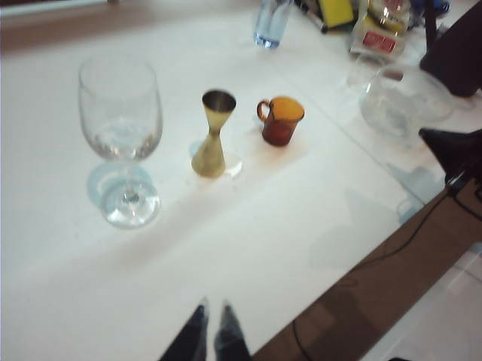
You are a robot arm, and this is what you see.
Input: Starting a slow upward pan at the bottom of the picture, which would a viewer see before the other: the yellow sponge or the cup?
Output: the cup
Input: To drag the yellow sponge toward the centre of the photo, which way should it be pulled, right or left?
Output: left
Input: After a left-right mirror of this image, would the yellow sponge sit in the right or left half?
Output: left
